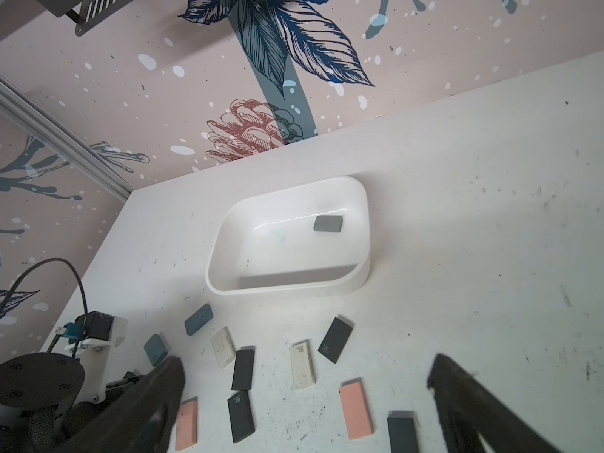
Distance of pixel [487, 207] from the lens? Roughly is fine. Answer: Approx. 34 cm
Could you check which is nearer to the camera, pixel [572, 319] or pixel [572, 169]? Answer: Pixel [572, 319]
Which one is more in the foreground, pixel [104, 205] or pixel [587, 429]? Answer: Pixel [587, 429]
